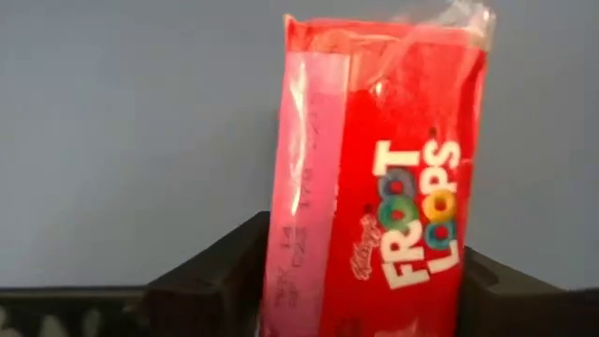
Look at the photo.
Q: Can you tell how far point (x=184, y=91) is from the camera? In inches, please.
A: 6.5 inches
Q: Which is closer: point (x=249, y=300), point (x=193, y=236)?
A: point (x=249, y=300)
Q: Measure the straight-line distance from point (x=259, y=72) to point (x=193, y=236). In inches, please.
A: 3.9 inches
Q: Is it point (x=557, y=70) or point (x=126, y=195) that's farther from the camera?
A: point (x=557, y=70)
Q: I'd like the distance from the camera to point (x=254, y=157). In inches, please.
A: 6.8 inches
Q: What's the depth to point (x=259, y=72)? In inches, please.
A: 6.7 inches
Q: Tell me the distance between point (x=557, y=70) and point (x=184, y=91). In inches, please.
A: 9.3 inches
